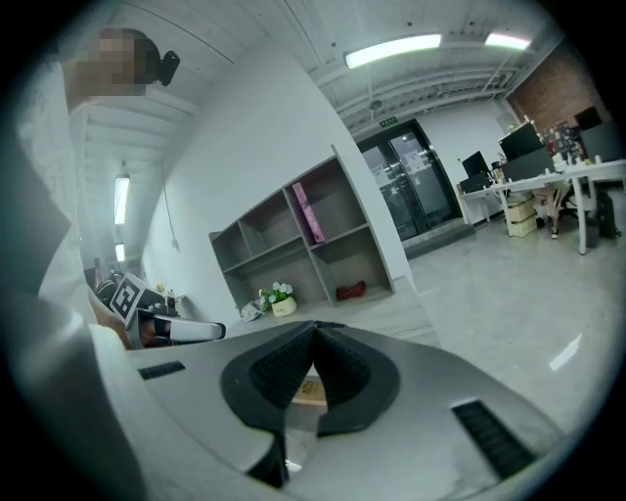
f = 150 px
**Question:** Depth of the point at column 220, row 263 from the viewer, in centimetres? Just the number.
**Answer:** 84.2

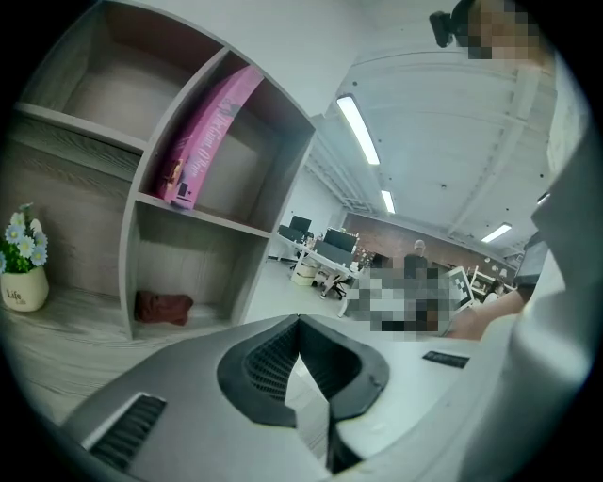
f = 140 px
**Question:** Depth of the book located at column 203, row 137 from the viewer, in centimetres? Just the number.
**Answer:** 13.6

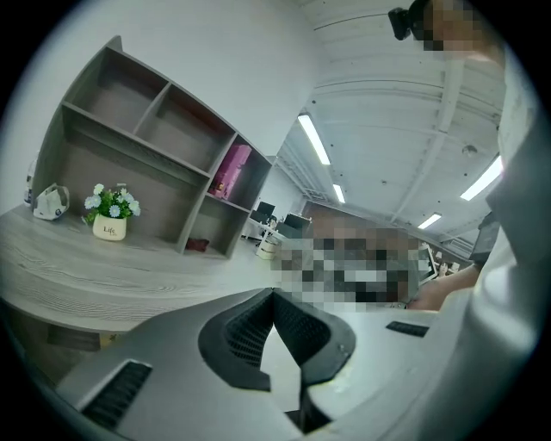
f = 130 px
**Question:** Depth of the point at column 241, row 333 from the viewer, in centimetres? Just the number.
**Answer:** 6.1

